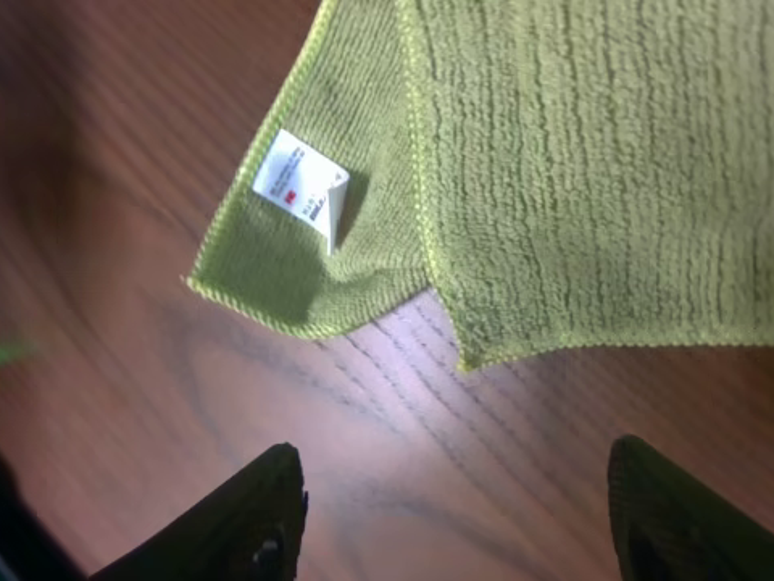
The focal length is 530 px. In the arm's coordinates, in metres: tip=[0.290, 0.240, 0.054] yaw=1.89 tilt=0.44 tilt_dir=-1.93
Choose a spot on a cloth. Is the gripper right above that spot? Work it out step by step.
Cloth: pixel (655, 171)
Where the gripper would land: (524, 371)
Error right in the image ≈ 0.033 m
Error up in the image ≈ 0.059 m
Image right, in the arm's axes = (cos(yaw), sin(yaw)) = (cos(1.89), sin(1.89)) = (-0.314, 0.949)
Image up, in the arm's axes = (-sin(yaw), cos(yaw)) = (-0.949, -0.314)
Move = error right × image right + error up × image up = 0.033 × (-0.314, 0.949) + 0.059 × (-0.949, -0.314) = (-0.066, 0.013) m
New position = tip + move = (0.290, 0.240) + (-0.066, 0.013) = (0.224, 0.253) m
Distance to move = √((-0.066)² + 0.013²) = 0.067 m
Lined up (within 0.02 m)? 0.067 ≥ 0.02, so no
